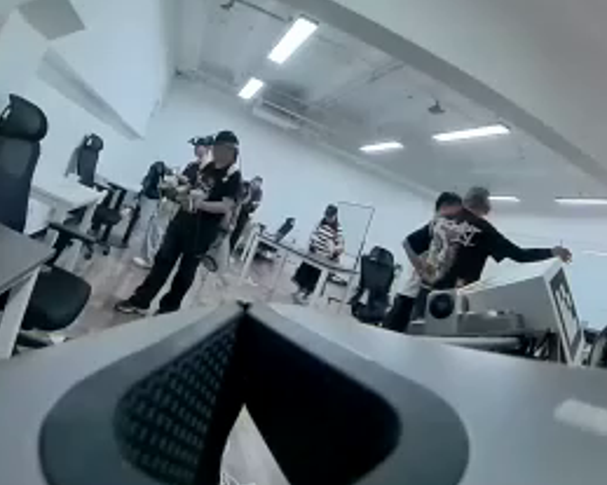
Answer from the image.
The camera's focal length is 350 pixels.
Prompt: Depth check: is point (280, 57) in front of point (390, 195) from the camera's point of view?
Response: Yes.

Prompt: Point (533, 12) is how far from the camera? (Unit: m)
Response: ~1.71 m.

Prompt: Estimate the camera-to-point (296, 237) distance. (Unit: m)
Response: ~4.94 m.

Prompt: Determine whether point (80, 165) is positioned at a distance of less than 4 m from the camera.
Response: Yes.

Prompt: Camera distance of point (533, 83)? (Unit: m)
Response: ~1.78 m.

